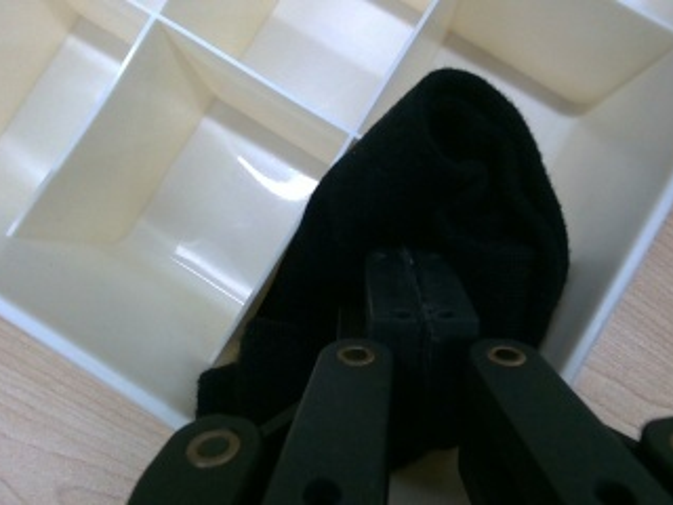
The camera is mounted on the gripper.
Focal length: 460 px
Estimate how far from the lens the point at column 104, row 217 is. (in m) 0.141 m or so.
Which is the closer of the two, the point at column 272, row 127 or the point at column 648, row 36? The point at column 648, row 36, it seems.
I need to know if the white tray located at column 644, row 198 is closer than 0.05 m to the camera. No
